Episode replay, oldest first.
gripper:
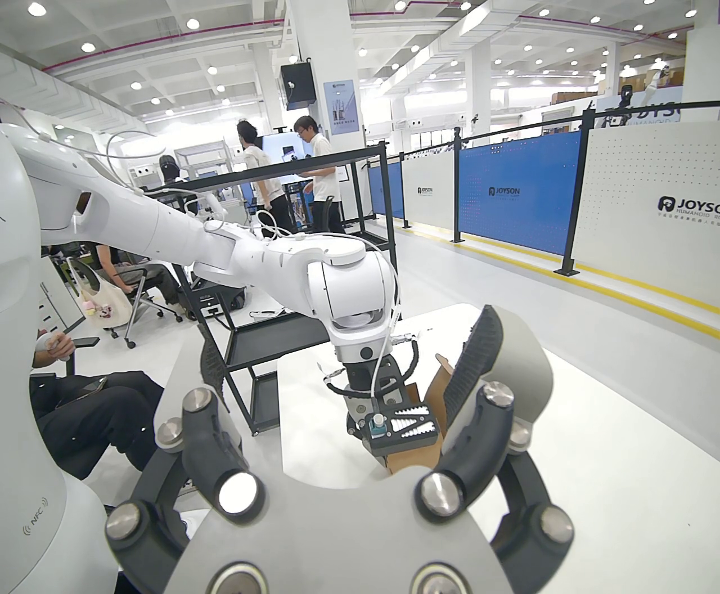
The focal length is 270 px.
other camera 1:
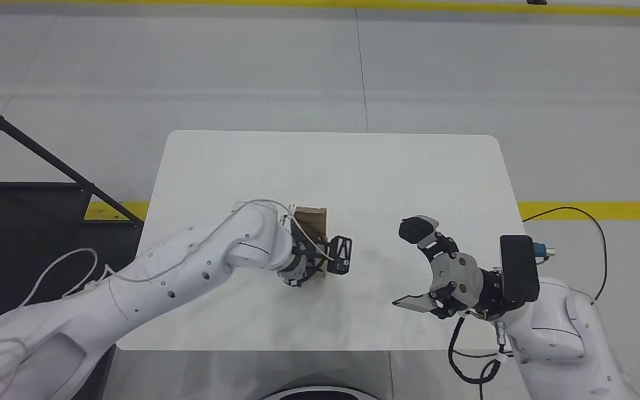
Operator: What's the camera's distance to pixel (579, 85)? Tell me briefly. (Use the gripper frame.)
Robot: 5.44 m or so.
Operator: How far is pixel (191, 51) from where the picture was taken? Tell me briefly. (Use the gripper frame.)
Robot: About 3.77 m from the camera.
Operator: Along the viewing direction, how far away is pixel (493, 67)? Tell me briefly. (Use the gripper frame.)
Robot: Roughly 5.32 m.
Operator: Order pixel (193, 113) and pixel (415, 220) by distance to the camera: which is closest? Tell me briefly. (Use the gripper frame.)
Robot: Pixel (415, 220) is nearer.
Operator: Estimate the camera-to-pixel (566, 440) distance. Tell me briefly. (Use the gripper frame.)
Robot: Around 0.41 m.
